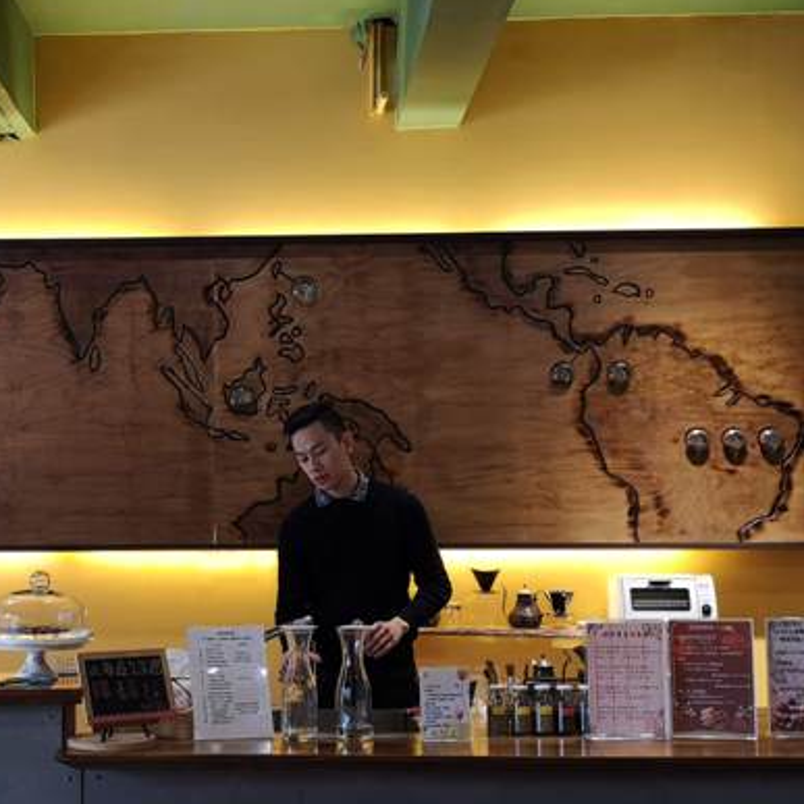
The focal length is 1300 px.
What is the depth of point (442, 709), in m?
3.296
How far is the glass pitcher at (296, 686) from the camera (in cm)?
335.4
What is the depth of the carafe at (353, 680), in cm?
339.3
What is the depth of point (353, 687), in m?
3.348
